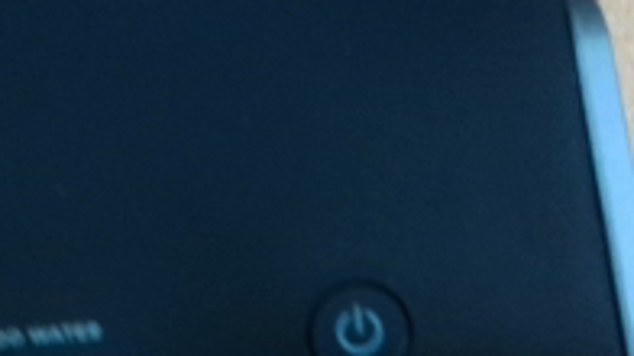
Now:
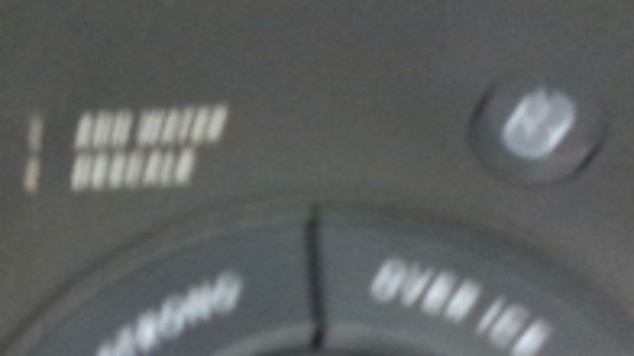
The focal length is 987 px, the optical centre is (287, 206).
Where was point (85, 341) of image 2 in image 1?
out of view
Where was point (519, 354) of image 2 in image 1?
out of view
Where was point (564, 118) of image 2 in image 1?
[383, 318]
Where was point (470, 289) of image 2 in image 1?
out of view
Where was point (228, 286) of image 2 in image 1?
out of view
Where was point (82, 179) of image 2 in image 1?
out of view
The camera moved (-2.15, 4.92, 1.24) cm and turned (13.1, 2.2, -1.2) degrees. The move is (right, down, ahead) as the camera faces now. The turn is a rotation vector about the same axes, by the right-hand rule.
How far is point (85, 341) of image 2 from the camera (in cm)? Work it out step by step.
In image 1: out of view, so can't triangulate
Depth ≈ 8.6 cm
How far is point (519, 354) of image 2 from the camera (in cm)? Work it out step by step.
In image 1: out of view, so can't triangulate
Depth ≈ 8.5 cm
